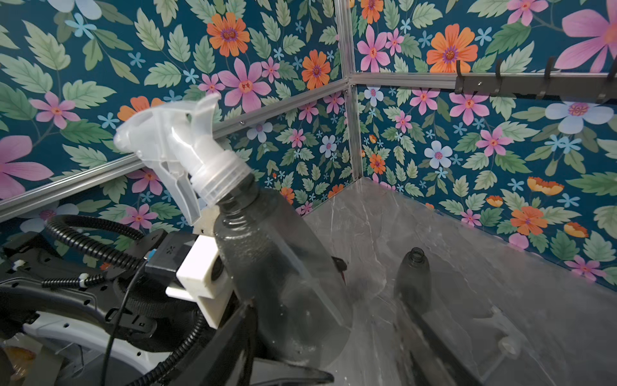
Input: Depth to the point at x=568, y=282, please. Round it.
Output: 49 centimeters
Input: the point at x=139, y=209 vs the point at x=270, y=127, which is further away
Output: the point at x=270, y=127
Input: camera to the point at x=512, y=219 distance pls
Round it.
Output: 58 centimeters
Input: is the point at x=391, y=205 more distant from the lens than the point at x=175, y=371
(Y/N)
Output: Y
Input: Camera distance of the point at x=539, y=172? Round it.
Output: 50 centimeters
